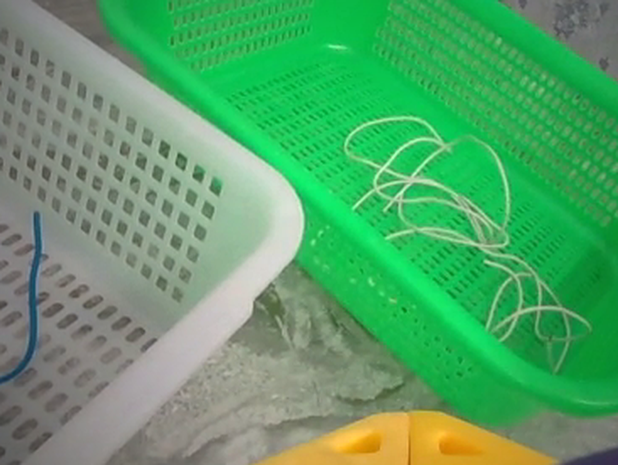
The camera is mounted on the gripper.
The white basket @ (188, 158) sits 0.308m from the camera.
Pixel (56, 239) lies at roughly 0.369m from the camera.
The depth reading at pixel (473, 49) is 0.489m.
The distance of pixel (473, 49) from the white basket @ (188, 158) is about 0.275m.
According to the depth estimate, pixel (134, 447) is 0.316m from the camera.
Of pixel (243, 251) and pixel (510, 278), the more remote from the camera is pixel (510, 278).
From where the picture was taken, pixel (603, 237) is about 0.461m away.
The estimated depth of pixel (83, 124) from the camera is 0.335m.
